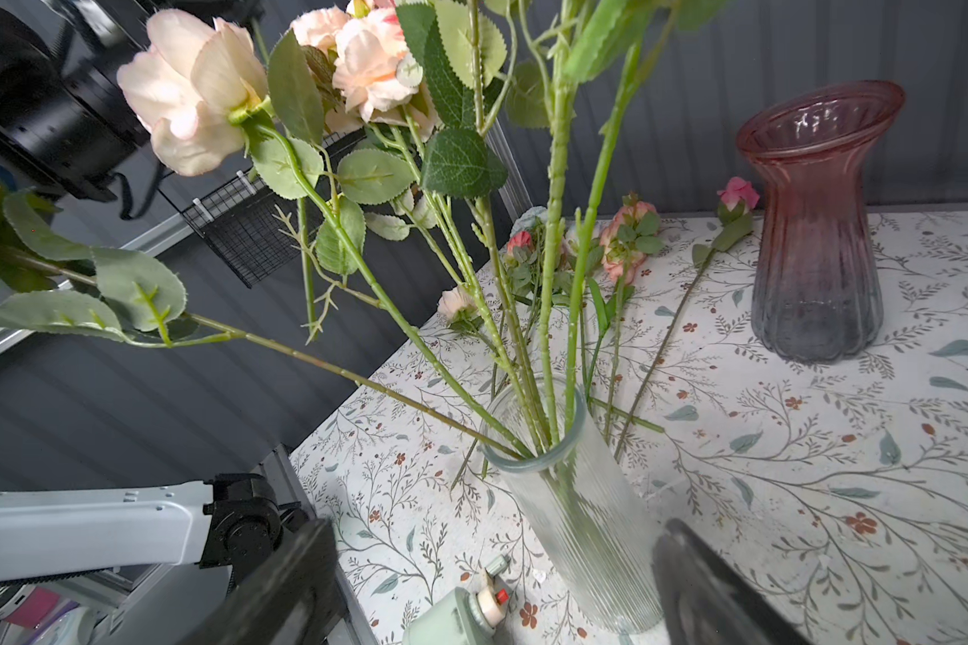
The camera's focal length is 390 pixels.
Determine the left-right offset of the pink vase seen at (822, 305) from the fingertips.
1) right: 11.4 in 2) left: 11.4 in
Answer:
1
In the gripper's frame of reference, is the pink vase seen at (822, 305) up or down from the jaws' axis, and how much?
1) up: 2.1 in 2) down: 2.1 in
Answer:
2
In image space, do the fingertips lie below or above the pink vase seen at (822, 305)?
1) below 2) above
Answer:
1
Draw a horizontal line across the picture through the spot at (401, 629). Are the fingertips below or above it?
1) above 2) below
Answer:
1
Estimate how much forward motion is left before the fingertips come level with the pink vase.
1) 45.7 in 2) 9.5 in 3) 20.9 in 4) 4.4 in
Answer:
2
